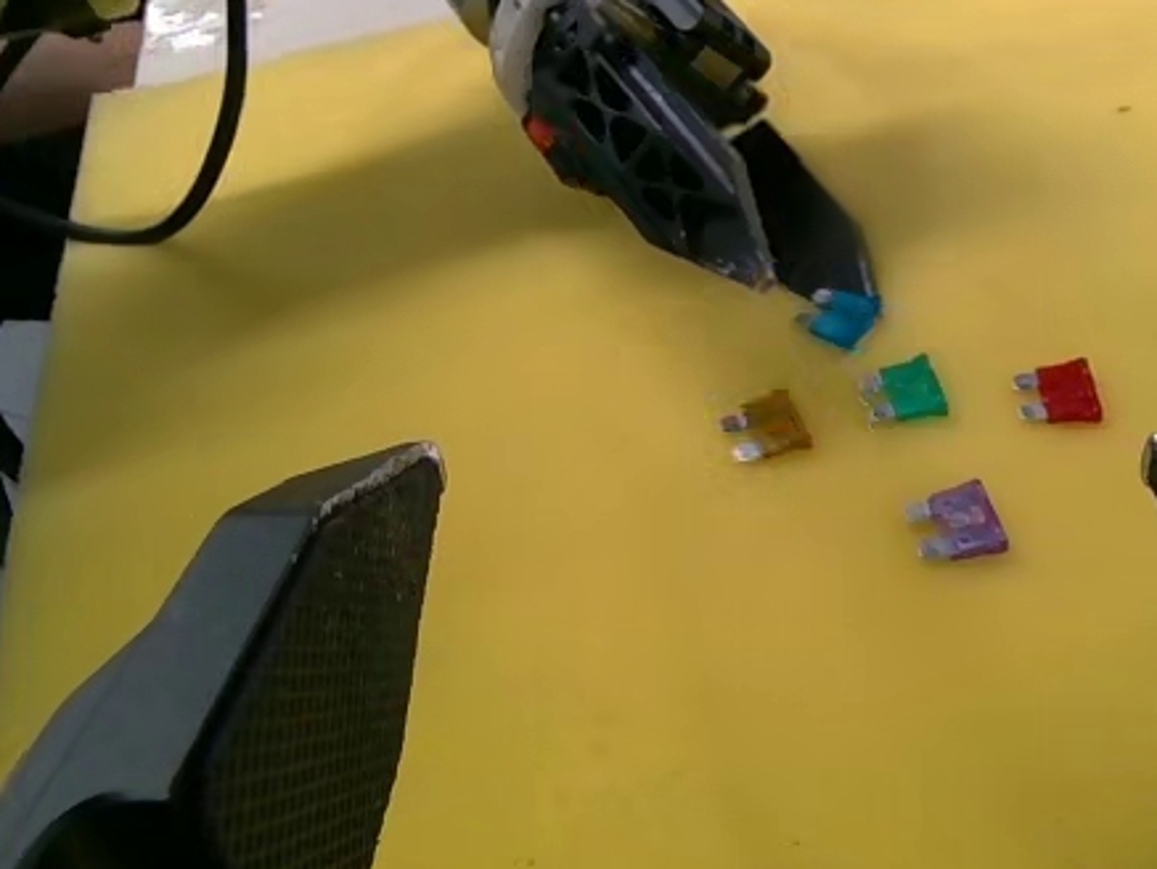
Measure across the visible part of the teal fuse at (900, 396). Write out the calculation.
Physical size ≈ 1.9 cm
Opposite edges: (872, 407), (939, 382)
Apparent size = √((939 - 872)² + (407 - 382)²) = 72 px
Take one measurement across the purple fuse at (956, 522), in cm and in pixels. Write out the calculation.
Physical size ≈ 1.6 cm
Opposite edges: (946, 492), (969, 557)
Apparent size = √((969 - 946)² + (557 - 492)²) = 69 px
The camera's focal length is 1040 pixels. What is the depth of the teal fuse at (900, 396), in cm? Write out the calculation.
Depth = focal length × physical size / apparent size = 1040 × 1.9 / 72 = 27.4 cm
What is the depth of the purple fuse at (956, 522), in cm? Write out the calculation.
Depth = focal length × physical size / apparent size = 1040 × 1.6 / 69 = 24.1 cm
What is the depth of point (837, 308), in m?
0.282
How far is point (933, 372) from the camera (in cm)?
26.8
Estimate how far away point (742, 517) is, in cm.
24.1
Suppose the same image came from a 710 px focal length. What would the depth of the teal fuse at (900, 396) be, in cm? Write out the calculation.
Depth = focal length × physical size / apparent size = 710 × 1.9 / 72 = 18.7 cm
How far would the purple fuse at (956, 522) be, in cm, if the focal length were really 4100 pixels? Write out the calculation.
Depth = focal length × physical size / apparent size = 4100 × 1.6 / 69 = 95.1 cm
